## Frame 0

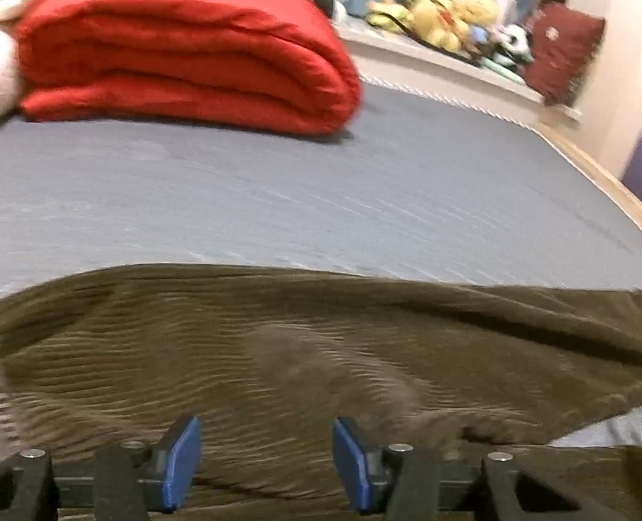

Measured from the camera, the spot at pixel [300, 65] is 692 mm away.
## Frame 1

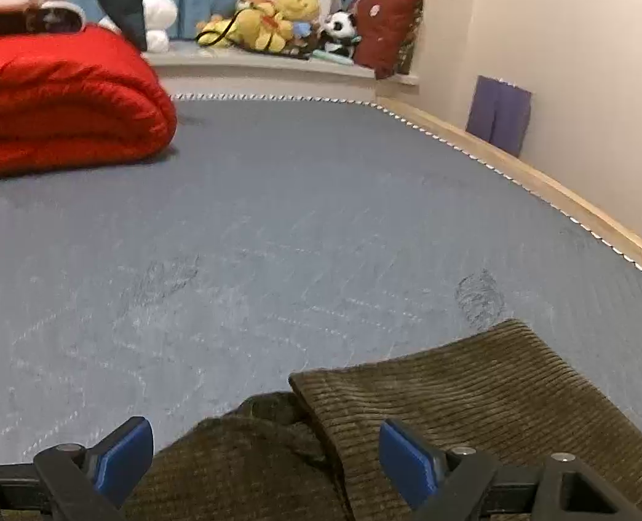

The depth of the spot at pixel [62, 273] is 501 mm.
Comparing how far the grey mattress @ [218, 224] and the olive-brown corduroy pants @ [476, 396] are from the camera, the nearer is the olive-brown corduroy pants.
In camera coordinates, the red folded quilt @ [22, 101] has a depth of 642 mm.
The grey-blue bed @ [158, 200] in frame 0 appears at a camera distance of 537 mm.
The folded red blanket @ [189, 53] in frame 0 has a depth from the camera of 655 mm.
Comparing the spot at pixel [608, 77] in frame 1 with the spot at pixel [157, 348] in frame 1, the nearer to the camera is the spot at pixel [157, 348] in frame 1.
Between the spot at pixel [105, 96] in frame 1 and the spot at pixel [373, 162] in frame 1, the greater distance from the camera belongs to the spot at pixel [373, 162] in frame 1.
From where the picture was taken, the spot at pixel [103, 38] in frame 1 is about 792 mm away.
